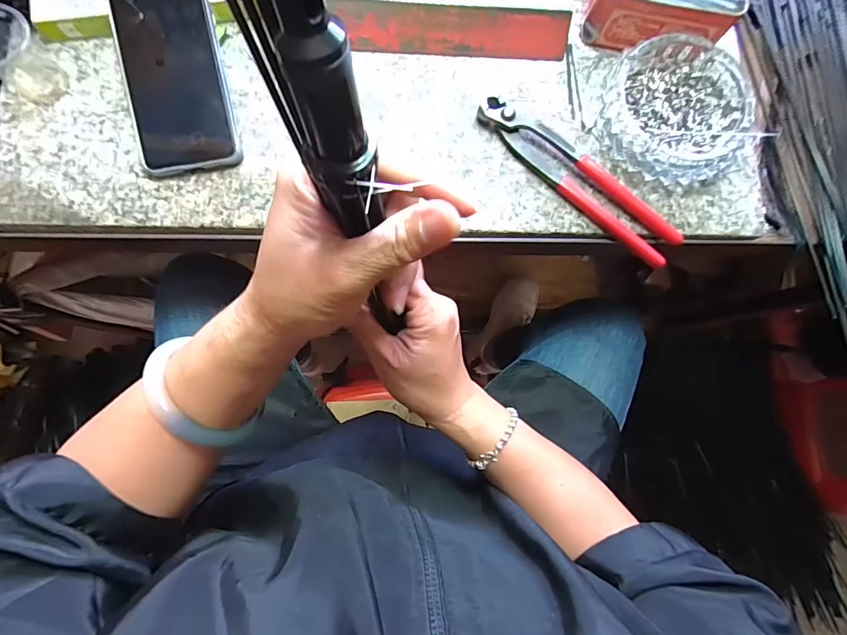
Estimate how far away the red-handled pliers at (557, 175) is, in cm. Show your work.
Opposite edges: (478, 108), (666, 259)
Real size parallel to the image plane ≈ 20.2 cm
Size in pixels = √((666 − 478)² + (259 − 108)²) = 241 px
Focal length ≈ 400 px
Distance = focal length × real size ÷ size in pixels = 400 × 20.2 ÷ 241 = 33.5 cm
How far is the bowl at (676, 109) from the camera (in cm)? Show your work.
Opposite edges: (596, 124), (755, 124)
Real size parallel to the image plane ≈ 13.4 cm
Size in pixels = 755 − 596 = 159 px
Distance = focal length × real size ÷ size in pixels = 400 × 13.4 ÷ 159 = 33.7 cm
